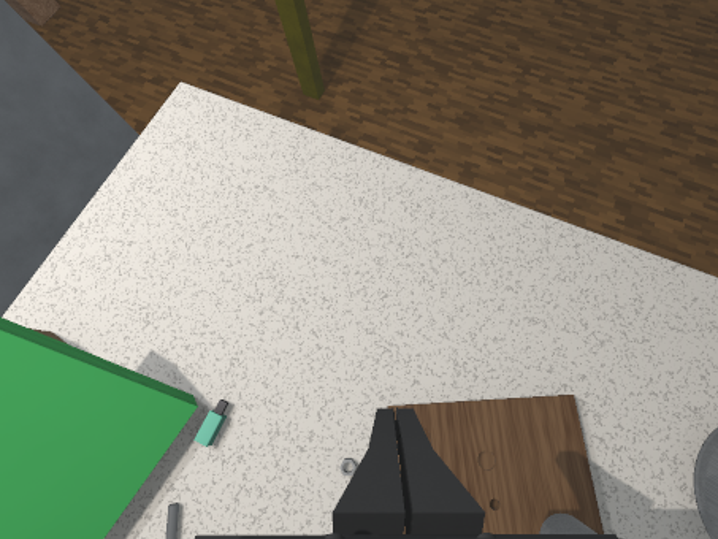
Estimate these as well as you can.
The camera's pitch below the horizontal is 71 degrees.
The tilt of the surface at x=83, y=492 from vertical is 44 degrees.
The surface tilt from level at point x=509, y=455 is 0 degrees.
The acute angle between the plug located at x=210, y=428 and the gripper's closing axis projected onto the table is 66 degrees.
